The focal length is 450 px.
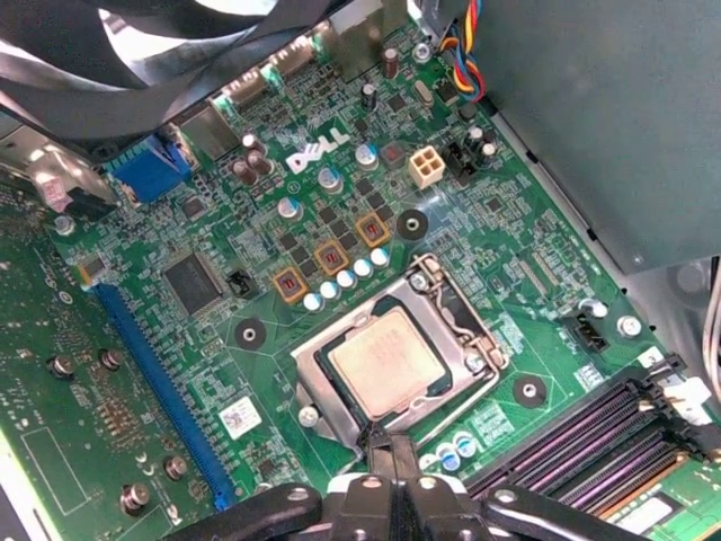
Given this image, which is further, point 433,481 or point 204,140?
point 204,140

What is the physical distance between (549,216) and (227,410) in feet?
0.475

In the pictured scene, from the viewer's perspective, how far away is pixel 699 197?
0.121 m

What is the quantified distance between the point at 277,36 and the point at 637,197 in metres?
0.123

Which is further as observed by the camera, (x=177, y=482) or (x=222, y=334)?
(x=222, y=334)

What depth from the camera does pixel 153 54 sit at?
125 millimetres

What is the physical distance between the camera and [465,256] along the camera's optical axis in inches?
6.79

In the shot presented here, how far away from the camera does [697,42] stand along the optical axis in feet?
0.315

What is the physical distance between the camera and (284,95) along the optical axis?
0.603 feet

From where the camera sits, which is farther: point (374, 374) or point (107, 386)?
point (374, 374)

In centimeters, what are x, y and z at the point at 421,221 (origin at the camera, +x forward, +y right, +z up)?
(17.4, 2.4, 2.1)

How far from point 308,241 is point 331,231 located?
1.0 centimetres

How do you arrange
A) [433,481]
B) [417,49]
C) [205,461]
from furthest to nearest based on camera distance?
[417,49] > [205,461] > [433,481]

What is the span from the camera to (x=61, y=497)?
101 millimetres

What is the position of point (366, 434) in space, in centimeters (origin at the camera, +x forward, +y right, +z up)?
(15.5, 0.2, -5.5)

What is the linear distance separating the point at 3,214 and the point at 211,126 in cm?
7.4

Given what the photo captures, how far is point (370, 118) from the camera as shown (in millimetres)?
181

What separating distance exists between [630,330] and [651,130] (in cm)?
7.6

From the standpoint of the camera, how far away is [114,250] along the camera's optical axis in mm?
179

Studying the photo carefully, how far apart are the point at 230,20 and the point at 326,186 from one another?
0.216 feet

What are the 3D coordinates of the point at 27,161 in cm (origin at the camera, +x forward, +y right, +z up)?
(15.8, -12.0, 4.1)

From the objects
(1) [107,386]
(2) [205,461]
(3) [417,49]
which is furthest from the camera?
(3) [417,49]

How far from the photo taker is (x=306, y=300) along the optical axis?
0.542ft
